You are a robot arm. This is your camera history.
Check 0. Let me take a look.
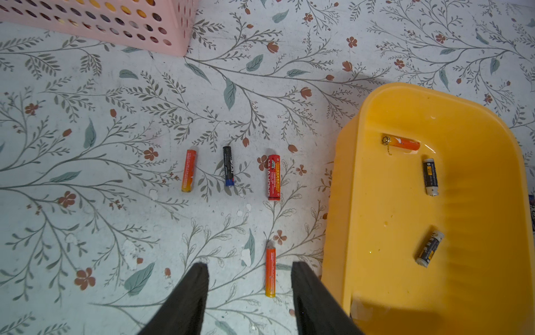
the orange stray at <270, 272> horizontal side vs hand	Right
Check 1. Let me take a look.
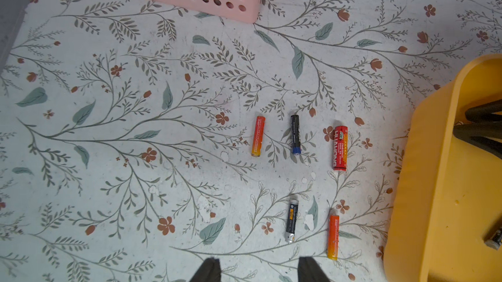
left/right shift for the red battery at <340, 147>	8.5 centimeters right
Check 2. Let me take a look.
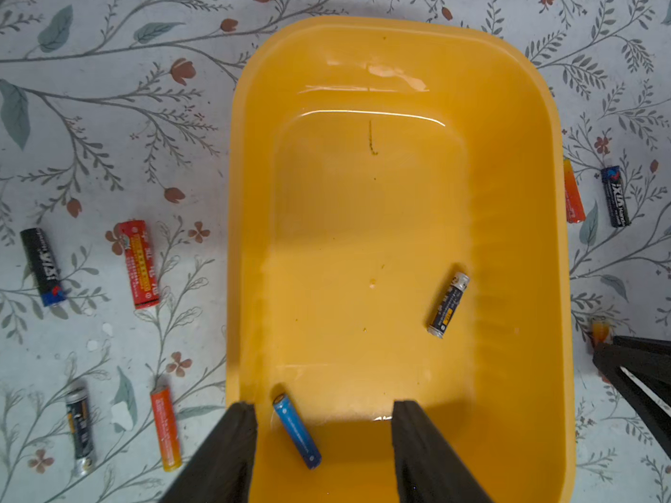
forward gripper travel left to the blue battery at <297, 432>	5.6 centimeters
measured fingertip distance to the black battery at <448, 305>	13.3 centimeters
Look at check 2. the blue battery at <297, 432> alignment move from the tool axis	2.1 centimeters left, then 9.2 centimeters down
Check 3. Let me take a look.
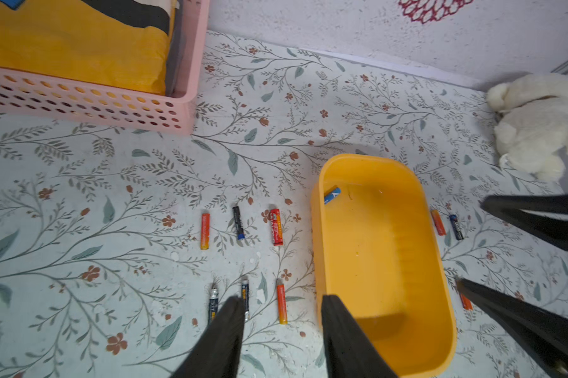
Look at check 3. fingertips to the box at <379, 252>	27.0 centimeters
